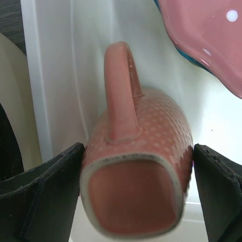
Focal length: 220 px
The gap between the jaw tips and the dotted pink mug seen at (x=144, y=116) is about 37mm.
